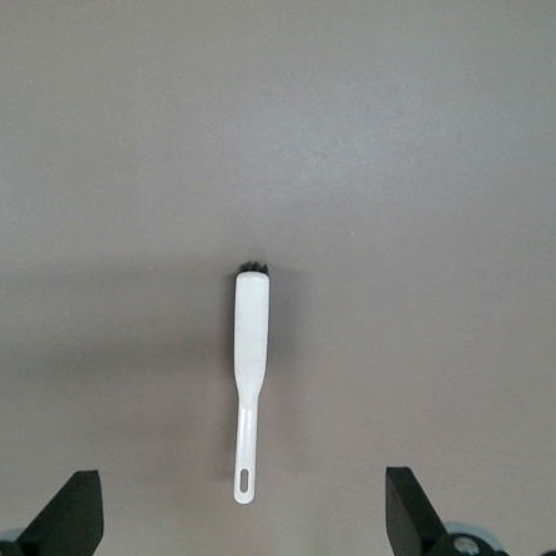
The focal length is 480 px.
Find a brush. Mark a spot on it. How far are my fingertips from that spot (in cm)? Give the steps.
Where the fingertips would meet: pixel (244, 476), depth ≈ 16.4 cm
Brush: pixel (252, 298), depth ≈ 56.2 cm
Ahead = object depth − fingertip depth = 56.2 − 16.4 = 39.8 cm
Right of the fingertips ≈ -1.7 cm
Down from the fingertips ≈ -6.3 cm
Total distance = √(ahead² + right² + down²) = √(39.8² + (-1.7)² + (-6.3)²) = 40.3 cm
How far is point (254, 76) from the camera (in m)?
0.55
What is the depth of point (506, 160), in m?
0.58
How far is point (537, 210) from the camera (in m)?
0.59
